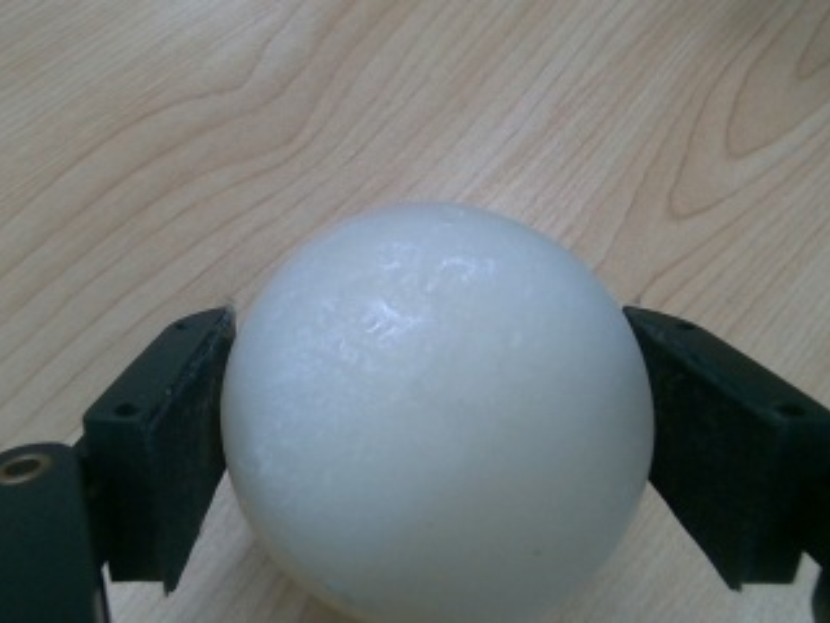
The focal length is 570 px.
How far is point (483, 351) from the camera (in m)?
0.07
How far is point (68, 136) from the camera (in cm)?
15.7
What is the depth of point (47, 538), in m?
0.05
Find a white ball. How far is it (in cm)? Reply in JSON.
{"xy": [437, 416], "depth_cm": 7.2}
